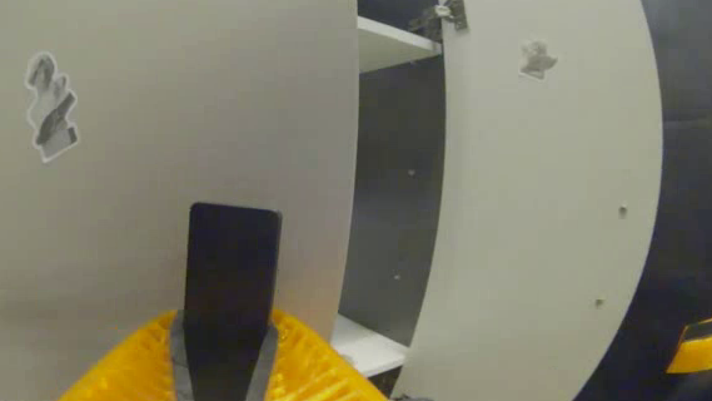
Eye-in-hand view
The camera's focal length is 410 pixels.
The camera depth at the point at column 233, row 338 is 124mm.
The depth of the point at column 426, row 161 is 438mm.
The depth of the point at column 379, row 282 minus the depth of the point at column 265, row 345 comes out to 370mm.
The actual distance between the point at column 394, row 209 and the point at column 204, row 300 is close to 364mm.
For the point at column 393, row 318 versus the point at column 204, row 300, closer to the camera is the point at column 204, row 300.
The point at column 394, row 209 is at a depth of 472mm.
